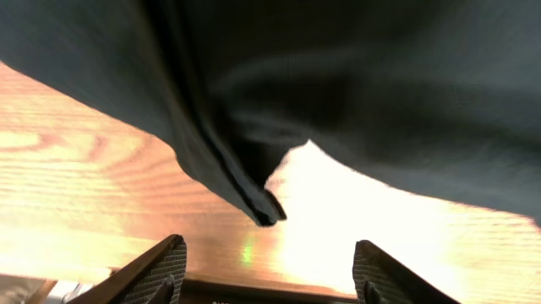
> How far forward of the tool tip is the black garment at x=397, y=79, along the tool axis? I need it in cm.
around 4.4 cm
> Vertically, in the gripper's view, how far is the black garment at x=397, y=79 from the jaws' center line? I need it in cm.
up: 5.0 cm
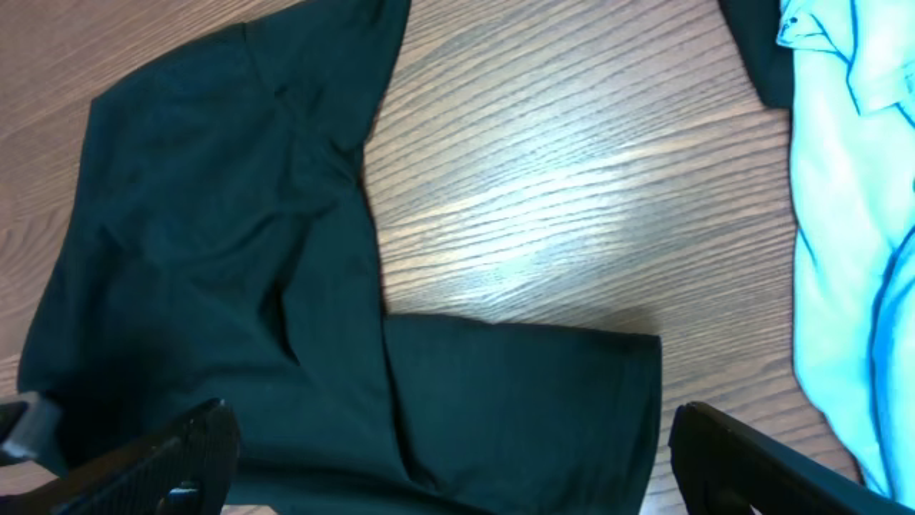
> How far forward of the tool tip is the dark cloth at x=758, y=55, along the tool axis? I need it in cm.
around 24.9 cm
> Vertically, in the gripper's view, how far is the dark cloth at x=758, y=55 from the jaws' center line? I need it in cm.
up: 6.6 cm
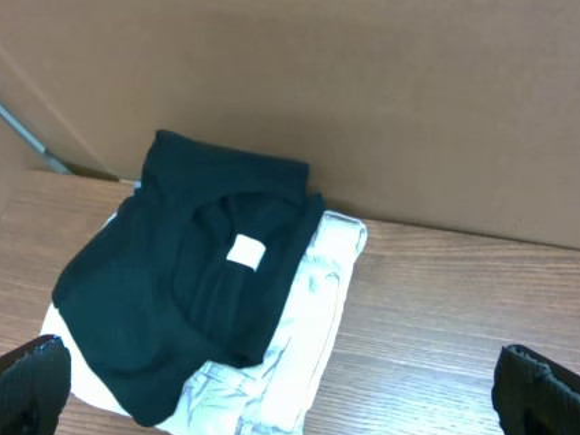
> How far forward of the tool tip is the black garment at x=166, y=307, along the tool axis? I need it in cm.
around 22.7 cm
